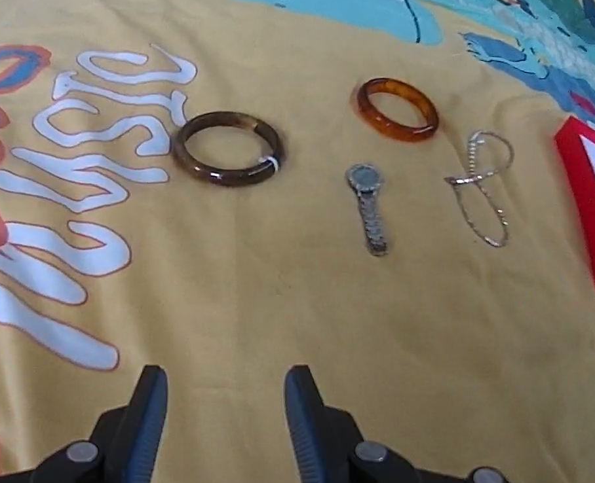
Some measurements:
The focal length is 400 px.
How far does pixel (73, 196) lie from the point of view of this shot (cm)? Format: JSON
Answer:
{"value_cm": 21.3}
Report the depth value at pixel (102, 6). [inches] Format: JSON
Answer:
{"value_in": 14.2}
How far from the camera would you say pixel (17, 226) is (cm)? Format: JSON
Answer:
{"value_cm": 19.0}
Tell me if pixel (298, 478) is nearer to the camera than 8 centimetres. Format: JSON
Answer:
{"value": false}
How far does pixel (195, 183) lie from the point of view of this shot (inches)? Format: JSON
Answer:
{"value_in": 9.7}
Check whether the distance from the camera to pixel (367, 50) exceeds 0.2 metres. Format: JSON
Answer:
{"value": true}
